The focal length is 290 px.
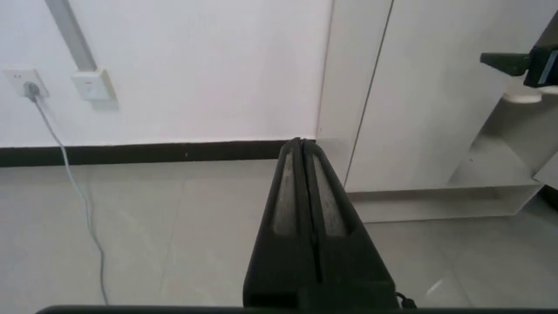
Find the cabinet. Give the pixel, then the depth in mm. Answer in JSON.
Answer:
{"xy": [350, 96], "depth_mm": 391}

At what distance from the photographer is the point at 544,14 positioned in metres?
0.30

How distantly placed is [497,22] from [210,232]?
50.3 centimetres

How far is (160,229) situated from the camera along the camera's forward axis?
526mm

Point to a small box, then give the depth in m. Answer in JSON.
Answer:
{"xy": [91, 85], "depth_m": 0.488}

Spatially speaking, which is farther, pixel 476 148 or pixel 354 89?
pixel 476 148

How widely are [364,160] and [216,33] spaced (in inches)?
12.23

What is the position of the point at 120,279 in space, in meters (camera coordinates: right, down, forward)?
(-0.254, 0.197, 0.468)

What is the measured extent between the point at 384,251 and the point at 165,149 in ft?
1.56

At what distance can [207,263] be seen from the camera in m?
0.49

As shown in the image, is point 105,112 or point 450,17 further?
point 105,112

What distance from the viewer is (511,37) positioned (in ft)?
1.02

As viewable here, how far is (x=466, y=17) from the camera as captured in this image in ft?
0.95

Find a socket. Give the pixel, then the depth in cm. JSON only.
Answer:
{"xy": [24, 80], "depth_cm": 49.2}

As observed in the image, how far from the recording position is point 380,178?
0.45 m

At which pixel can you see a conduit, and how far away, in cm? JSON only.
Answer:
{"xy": [67, 31], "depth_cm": 43.7}

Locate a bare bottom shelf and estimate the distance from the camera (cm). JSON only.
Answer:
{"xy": [493, 166], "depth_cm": 52.1}

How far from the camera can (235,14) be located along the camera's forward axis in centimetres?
45.3

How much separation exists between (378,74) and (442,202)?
380 mm

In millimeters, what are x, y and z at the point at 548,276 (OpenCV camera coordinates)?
(480, 205, 500)

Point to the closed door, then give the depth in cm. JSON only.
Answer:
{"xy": [445, 78], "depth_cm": 33.6}

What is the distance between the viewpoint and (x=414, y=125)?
380 millimetres
